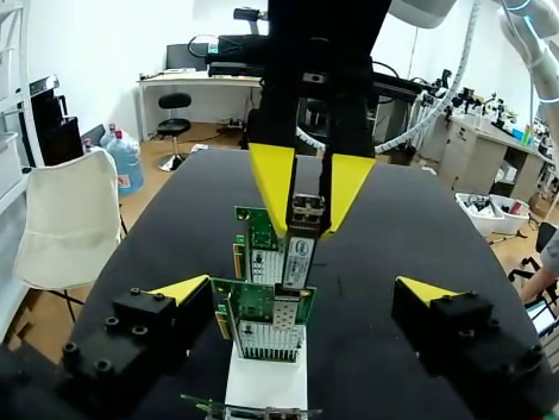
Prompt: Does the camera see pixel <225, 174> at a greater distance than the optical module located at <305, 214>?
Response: yes

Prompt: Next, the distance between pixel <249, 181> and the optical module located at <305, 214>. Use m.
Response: 0.43 m

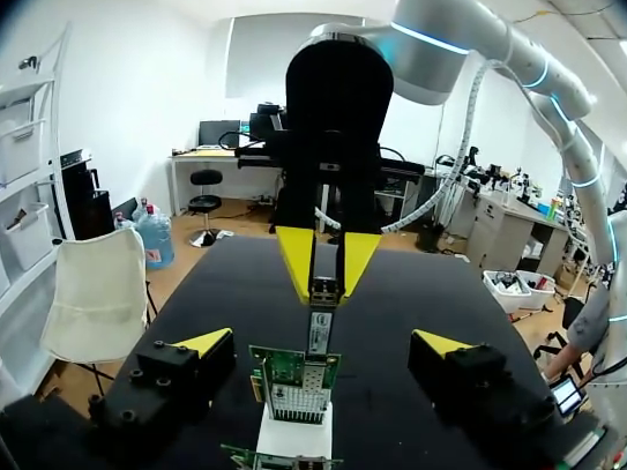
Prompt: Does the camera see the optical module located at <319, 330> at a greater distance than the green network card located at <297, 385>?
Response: no

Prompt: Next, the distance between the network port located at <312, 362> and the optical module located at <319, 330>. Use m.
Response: 0.03 m

